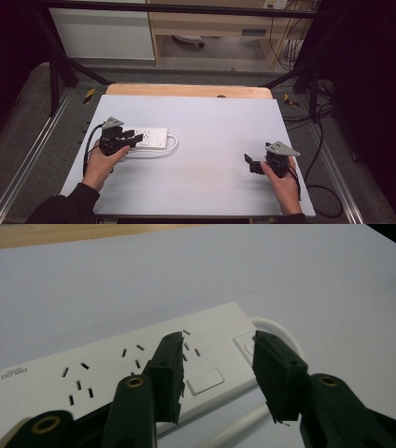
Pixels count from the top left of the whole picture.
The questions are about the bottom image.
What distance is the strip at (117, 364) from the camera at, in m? 0.162 metres or so.
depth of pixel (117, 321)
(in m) 0.215 metres or so.
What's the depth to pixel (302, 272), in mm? 322 millimetres.
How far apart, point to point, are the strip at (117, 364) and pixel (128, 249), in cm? I'd say 19.9 centimetres.
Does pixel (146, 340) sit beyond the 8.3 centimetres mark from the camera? Yes
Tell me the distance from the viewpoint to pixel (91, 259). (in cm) 26.6 centimetres from the camera.
